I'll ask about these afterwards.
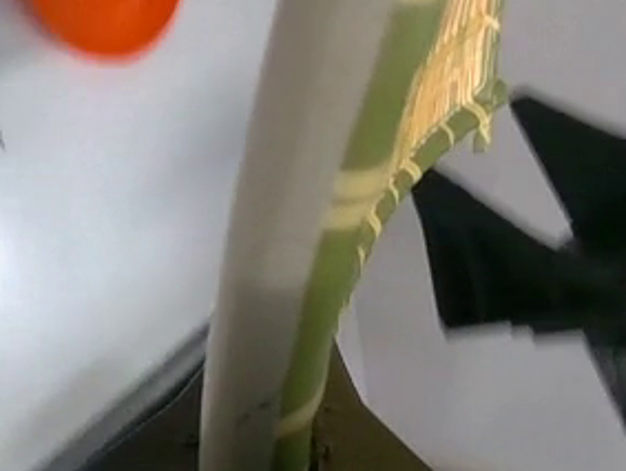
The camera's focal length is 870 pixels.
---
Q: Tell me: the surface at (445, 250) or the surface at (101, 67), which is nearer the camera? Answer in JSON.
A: {"result": "surface at (445, 250)"}
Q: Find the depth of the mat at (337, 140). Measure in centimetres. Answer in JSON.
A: {"result_cm": 6.6}
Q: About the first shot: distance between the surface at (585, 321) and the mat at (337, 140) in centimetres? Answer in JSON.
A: {"result_cm": 33.1}
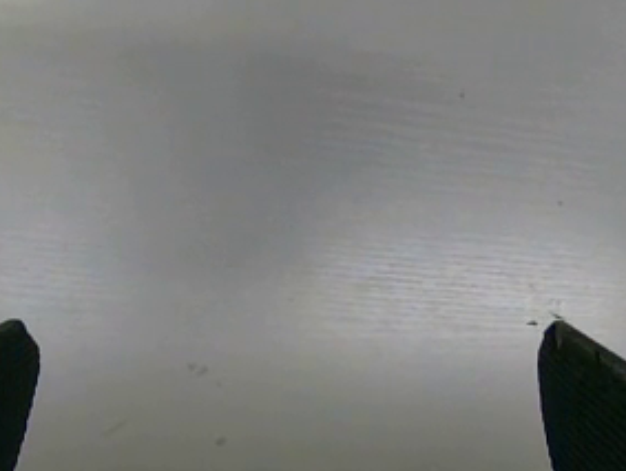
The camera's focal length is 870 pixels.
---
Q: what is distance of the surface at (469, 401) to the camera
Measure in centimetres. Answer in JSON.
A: {"result_cm": 42.3}
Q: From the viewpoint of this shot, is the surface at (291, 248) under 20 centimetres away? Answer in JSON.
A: {"result": false}
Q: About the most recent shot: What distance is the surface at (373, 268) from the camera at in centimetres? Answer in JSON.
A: {"result_cm": 38.3}
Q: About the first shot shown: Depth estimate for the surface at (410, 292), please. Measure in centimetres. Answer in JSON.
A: {"result_cm": 85.2}
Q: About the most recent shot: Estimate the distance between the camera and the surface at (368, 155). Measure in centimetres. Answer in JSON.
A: {"result_cm": 36.4}
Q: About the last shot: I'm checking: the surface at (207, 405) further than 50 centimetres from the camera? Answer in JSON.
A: {"result": false}
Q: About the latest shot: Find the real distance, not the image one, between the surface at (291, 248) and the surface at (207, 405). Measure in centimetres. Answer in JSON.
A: {"result_cm": 8.2}
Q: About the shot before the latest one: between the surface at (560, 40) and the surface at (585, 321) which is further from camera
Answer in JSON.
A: {"result": "surface at (560, 40)"}
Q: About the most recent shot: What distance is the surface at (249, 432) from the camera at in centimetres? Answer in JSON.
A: {"result_cm": 39.8}
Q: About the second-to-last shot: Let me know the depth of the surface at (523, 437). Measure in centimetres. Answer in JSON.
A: {"result_cm": 86.2}
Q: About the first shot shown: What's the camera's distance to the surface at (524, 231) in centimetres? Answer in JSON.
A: {"result_cm": 37.2}
